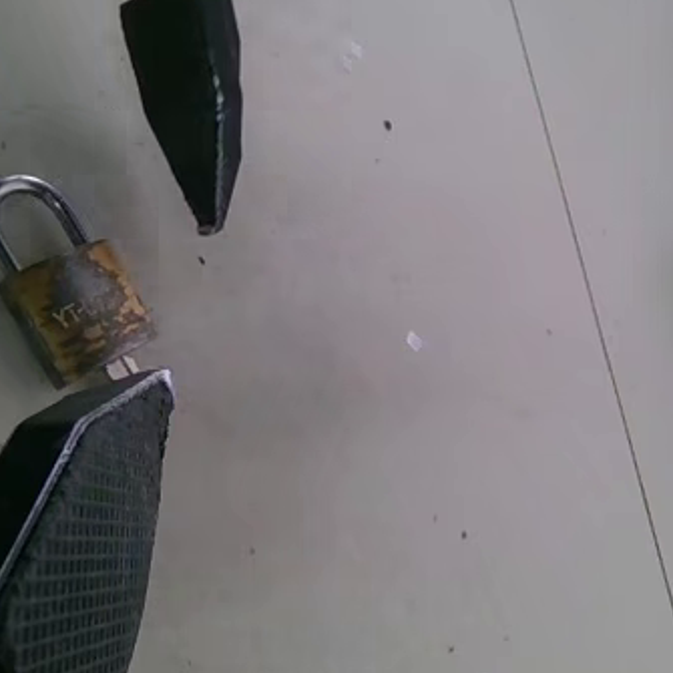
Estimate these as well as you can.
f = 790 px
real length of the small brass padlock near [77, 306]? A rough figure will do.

4 cm.

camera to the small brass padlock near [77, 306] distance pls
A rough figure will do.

16 cm.

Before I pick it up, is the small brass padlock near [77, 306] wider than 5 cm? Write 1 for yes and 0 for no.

0

